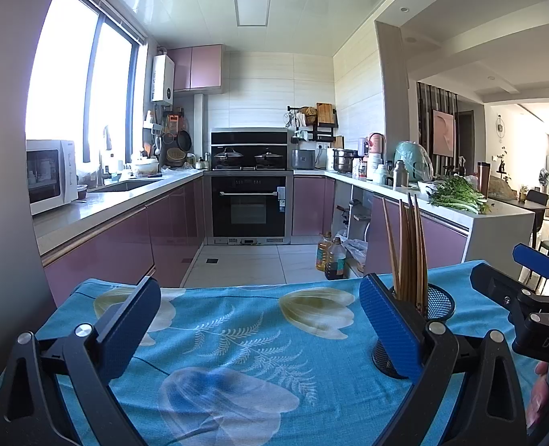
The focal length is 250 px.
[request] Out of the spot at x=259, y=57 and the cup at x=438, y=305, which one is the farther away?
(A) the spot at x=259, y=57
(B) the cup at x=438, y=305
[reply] A
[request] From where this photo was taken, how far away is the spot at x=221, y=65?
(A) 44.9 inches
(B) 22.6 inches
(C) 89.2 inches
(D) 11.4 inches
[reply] C
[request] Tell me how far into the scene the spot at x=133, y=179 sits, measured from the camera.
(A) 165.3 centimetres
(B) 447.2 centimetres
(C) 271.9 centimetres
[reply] A
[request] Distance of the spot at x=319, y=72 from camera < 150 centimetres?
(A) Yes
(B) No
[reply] B
